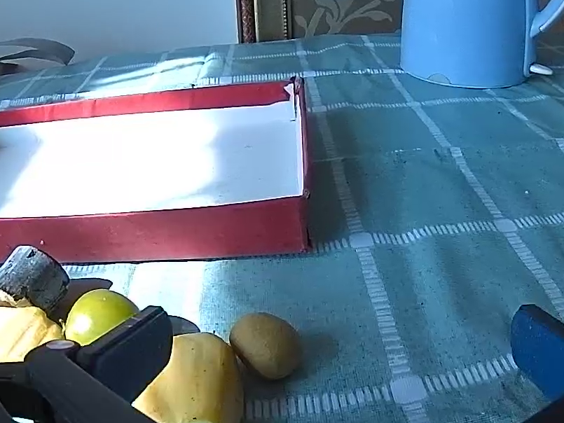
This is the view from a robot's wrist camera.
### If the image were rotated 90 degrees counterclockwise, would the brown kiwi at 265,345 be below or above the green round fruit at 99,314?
above

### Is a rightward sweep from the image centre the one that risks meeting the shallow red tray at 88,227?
no

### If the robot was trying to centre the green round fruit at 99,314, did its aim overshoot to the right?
yes

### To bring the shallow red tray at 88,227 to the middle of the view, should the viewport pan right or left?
left

